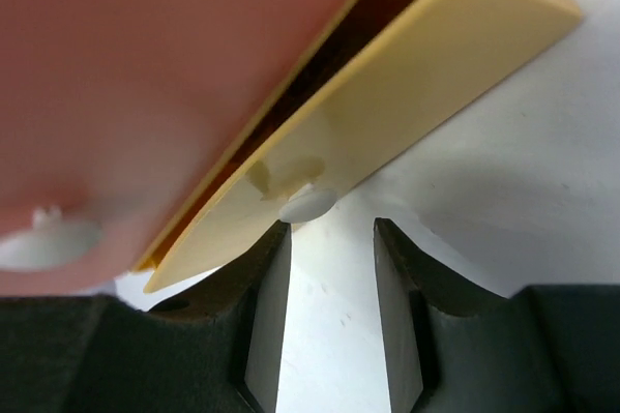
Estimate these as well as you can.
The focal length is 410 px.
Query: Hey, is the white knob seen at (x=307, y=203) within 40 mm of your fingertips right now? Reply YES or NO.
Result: YES
